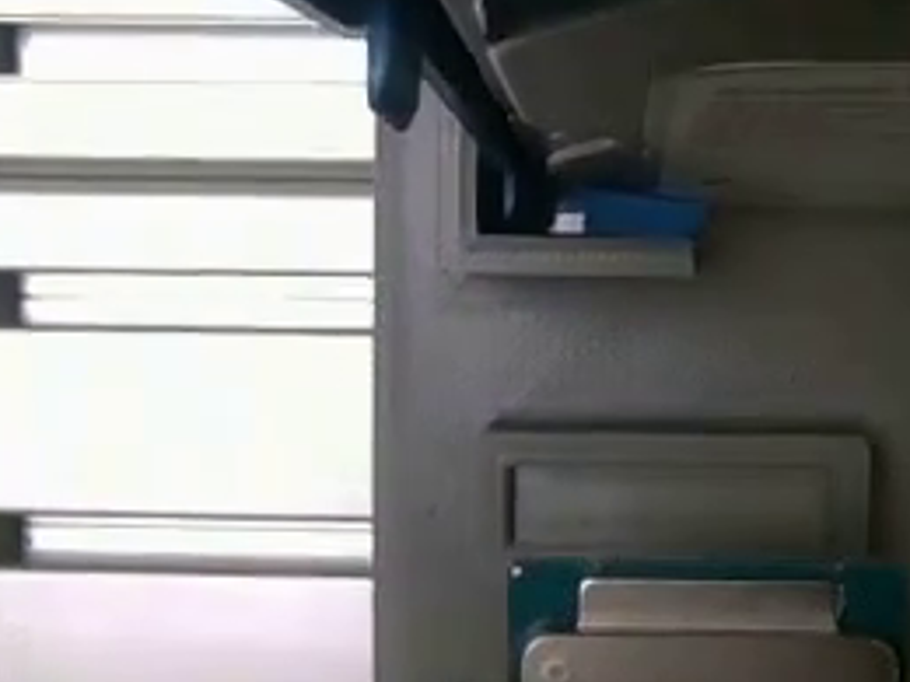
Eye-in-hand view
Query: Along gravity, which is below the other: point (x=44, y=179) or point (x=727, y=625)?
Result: point (x=44, y=179)
